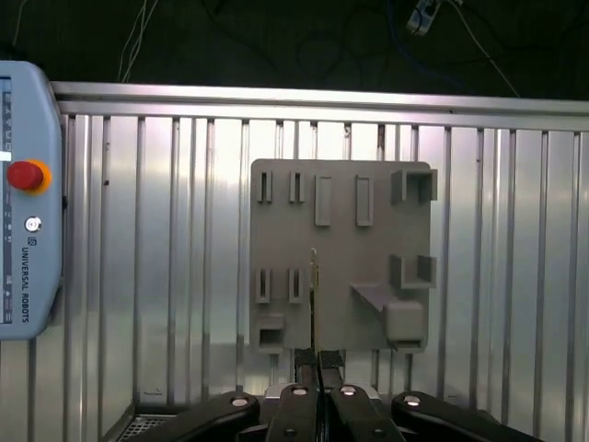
what is distance of the spot at <543, 17> to the camera
I need it in millimetres.
1281 mm
Say the depth of the spot at <45, 319>. I need it in millimetres.
386 mm
Report the depth value at the spot at <511, 180>. I need it in millimetres.
435 mm
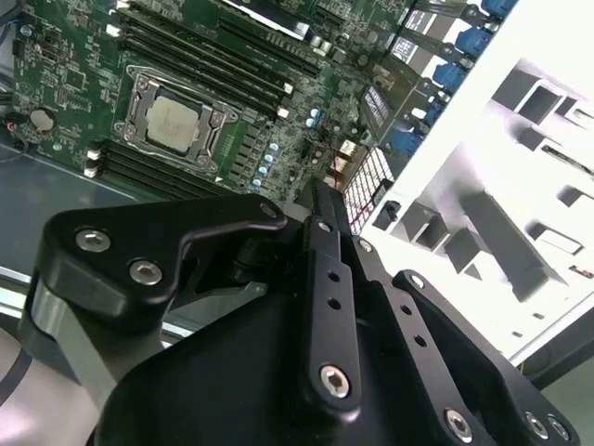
what is distance of the spot at <72, 137> to the camera
I need it in millimetres.
351 mm
Say the depth of the spot at <566, 260>. I need it in millimetres.
420 mm
Report the depth value at the spot at <416, 163>. I need it in millimetres.
192 mm
